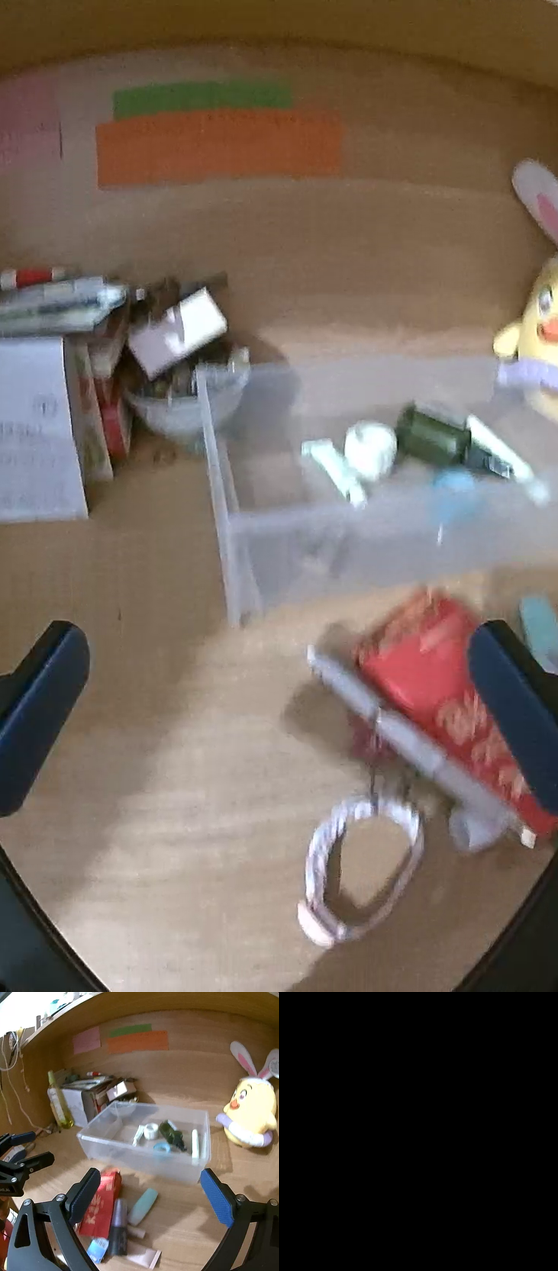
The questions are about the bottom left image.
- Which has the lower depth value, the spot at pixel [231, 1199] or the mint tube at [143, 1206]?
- the spot at pixel [231, 1199]
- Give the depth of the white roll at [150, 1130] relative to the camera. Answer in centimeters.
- 32.4 cm
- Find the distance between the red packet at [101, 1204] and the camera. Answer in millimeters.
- 183 mm
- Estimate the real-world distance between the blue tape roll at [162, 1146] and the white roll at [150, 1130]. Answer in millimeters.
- 54 mm
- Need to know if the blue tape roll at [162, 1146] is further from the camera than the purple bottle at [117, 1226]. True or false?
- true
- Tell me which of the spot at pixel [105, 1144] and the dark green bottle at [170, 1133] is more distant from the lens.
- the dark green bottle at [170, 1133]
